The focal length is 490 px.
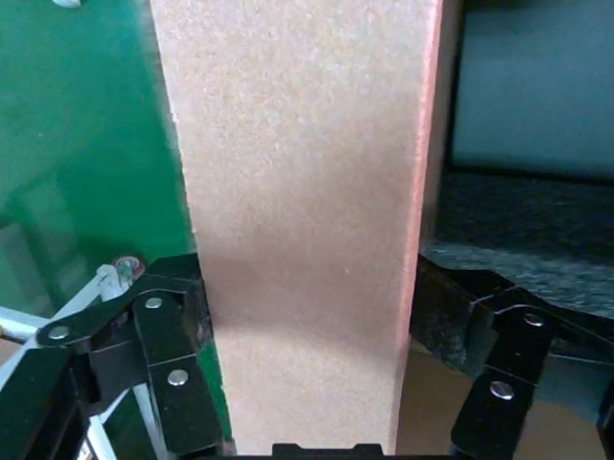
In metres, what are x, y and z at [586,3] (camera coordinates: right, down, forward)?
(0.165, -0.135, 0.304)

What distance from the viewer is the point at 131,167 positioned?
1.090 metres

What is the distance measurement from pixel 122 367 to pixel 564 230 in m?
0.273

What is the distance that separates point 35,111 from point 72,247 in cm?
44.1

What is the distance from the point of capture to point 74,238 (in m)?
1.337

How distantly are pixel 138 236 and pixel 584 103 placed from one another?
1.104 meters

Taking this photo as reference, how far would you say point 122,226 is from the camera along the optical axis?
1234 millimetres

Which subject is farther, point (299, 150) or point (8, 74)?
point (8, 74)

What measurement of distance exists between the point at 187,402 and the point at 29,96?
1193 millimetres

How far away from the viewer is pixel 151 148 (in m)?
1.035

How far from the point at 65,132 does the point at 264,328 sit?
1.129 metres

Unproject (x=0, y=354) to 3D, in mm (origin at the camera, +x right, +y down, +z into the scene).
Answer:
(-667, 271, 999)

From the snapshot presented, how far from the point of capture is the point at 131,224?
121.5 centimetres

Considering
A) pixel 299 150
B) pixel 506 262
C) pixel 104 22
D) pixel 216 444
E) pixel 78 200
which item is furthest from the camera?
pixel 78 200

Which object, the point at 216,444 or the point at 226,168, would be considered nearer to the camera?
the point at 216,444

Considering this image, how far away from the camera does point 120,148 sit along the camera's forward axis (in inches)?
41.97

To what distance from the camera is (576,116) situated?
33.8 centimetres

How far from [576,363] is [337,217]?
60mm

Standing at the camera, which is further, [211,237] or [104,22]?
[104,22]

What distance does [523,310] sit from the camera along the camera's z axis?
125 millimetres

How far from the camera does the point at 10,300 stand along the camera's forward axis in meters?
1.535

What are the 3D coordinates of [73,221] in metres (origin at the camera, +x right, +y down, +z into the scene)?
(-0.643, -0.025, 1.284)

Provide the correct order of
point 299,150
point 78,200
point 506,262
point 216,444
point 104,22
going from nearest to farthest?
point 216,444 → point 299,150 → point 506,262 → point 104,22 → point 78,200
